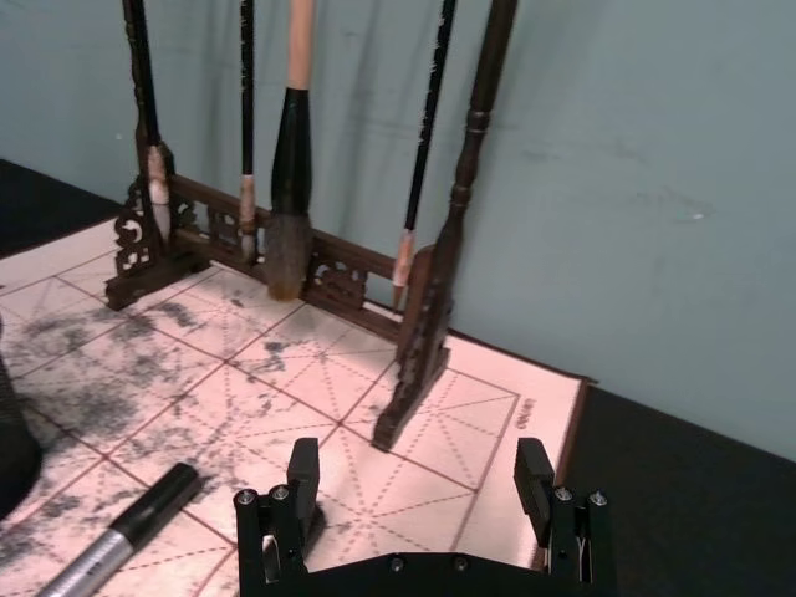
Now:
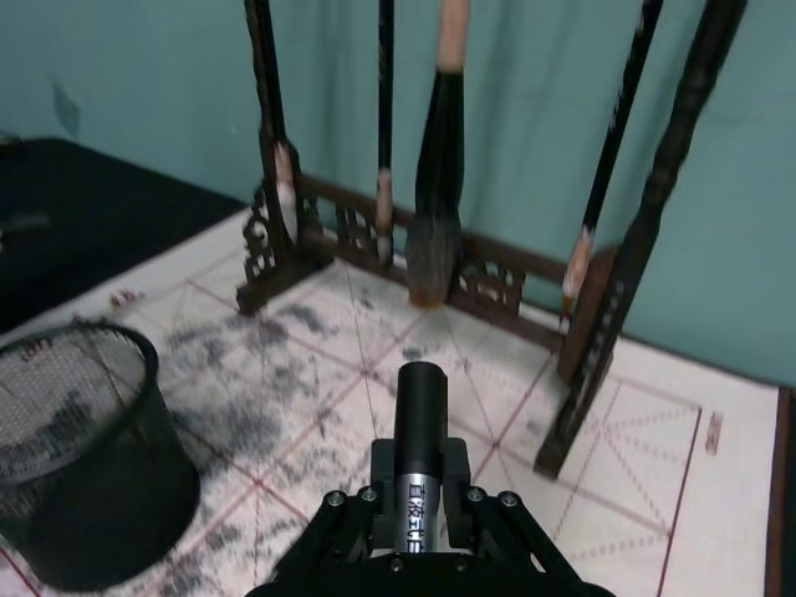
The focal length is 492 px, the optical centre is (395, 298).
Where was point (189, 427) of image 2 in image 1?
[38, 408]
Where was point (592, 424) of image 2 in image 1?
[427, 407]
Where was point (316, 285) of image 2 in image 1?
[190, 285]
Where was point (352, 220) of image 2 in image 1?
[221, 221]
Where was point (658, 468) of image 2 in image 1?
[476, 440]
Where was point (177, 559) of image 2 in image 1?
[8, 527]
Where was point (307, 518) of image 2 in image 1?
[151, 485]
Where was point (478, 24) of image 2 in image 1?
[343, 60]
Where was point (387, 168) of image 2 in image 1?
[250, 172]
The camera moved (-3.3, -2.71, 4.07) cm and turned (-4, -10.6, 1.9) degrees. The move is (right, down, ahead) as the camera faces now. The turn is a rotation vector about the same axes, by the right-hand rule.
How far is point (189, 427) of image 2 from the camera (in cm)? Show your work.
Match in image 1: (38, 408)
Lens distortion: small
Corrected for the turn = (38, 408) rotated by (4, 10.6, -1.9) degrees = (168, 372)
Parallax in y = 372 - 427 = -55 px
Pixels from centre = 372 - 298 = 74 px
Depth = (focal length * move down - pixels from centre * move ahead) / parallax = (492 * (-2.71) - 74 * 4.07) / (-55) = (-1333.32 - 301.18) / (-55) = -1634.5 / (-55) = 29.7 cm
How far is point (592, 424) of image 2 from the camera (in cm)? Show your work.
Match in image 1: (427, 407)
Lens distortion: small
Corrected for the turn = (427, 407) rotated by (4, 10.6, -1.9) degrees = (523, 371)
Parallax in x = 523 - 592 = -69 px
Pixels from centre = 523 - 395 = 128 px
Depth = (focal length * move right - pixels from centre * move ahead) / parallax = (492 * (-3.3) - 128 * 4.07) / (-69) = (-1623.6 - 520.96) / (-69) = -2144.56 / (-69) = 31.1 cm
